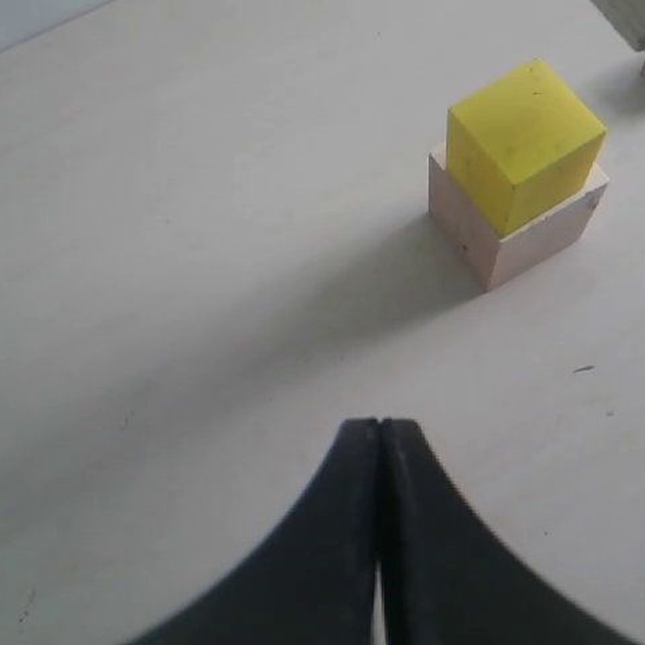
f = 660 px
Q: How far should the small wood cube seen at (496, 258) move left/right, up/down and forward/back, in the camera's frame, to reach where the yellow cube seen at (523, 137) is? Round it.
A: 0 cm to the right, 6 cm up, 7 cm back
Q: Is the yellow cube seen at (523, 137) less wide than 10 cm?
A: yes
